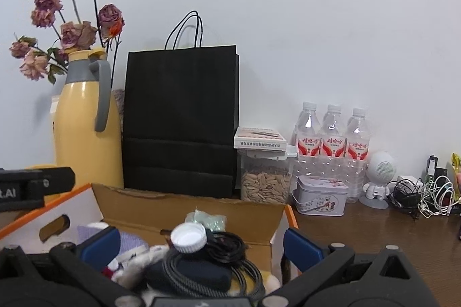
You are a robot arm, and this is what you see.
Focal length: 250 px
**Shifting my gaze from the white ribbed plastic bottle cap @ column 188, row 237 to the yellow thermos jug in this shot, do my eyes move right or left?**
left

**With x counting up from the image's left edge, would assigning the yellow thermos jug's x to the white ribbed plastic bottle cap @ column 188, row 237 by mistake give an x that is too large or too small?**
too small

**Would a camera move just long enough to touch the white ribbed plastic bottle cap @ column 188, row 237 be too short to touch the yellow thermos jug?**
yes

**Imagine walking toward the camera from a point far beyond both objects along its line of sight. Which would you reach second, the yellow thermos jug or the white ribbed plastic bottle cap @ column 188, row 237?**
the white ribbed plastic bottle cap

